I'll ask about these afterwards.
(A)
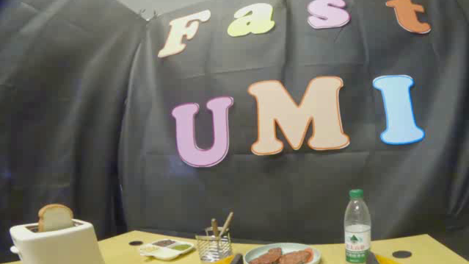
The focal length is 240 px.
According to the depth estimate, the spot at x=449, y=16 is 70.2 centimeters from the camera.
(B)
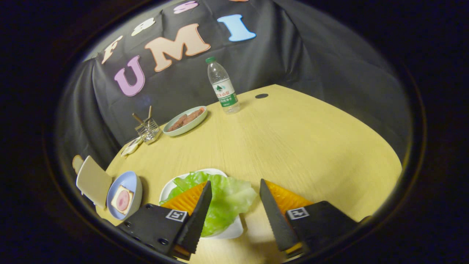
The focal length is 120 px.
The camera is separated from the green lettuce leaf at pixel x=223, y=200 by 13.5 centimeters.
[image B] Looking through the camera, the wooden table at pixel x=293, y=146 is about 20.8 centimeters away.
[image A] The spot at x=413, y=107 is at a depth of 72.7 centimeters.
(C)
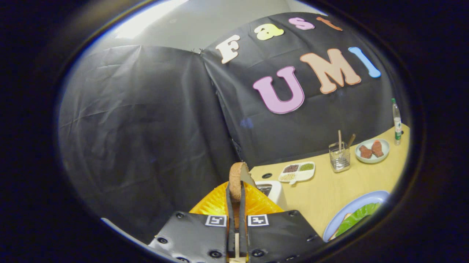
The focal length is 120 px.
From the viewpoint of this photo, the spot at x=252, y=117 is 86.0 centimeters away.
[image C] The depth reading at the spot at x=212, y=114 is 85.3 centimeters.
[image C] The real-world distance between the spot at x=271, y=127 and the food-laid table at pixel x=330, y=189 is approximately 60.3 centimeters.
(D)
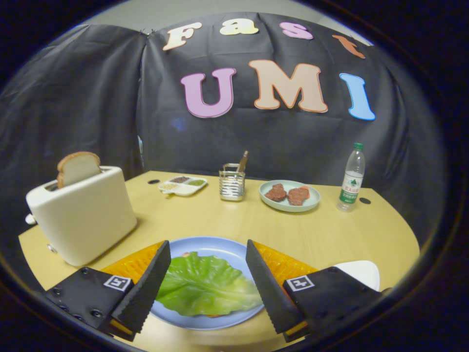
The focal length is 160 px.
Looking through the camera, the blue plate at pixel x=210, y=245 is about 26.8 centimeters away.
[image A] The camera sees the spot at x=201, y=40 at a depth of 117.2 centimeters.
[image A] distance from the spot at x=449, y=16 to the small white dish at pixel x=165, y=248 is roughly 165.6 centimeters
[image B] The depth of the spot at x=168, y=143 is 37.7 centimeters.
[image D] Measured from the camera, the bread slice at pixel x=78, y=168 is 17.5 centimeters away.
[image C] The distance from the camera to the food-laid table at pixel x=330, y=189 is 25.6 centimeters.
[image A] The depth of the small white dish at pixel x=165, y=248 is 67.3 centimeters.
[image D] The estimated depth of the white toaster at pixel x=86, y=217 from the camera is 17.1 centimeters.
